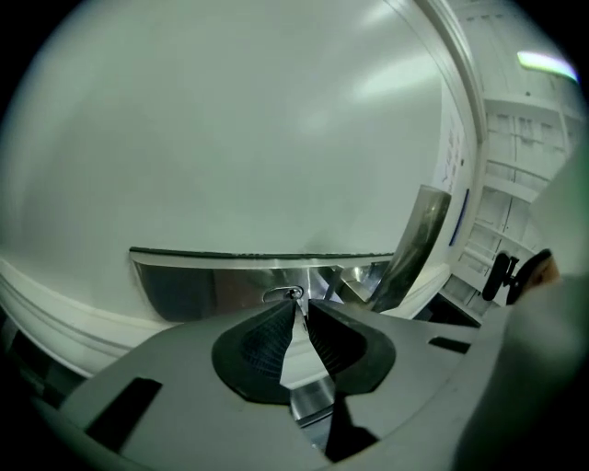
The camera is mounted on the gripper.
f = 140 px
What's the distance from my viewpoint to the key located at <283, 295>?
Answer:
11.1 cm.
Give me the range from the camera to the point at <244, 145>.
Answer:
7.2 cm.
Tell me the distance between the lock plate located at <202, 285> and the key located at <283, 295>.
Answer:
6.3 cm.
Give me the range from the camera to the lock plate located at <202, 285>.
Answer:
8.1 cm.
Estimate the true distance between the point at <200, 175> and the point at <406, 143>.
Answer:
20.1 cm.
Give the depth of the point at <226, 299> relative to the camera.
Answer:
9.1 cm.
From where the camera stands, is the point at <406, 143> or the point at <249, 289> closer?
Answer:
The point at <249, 289>.
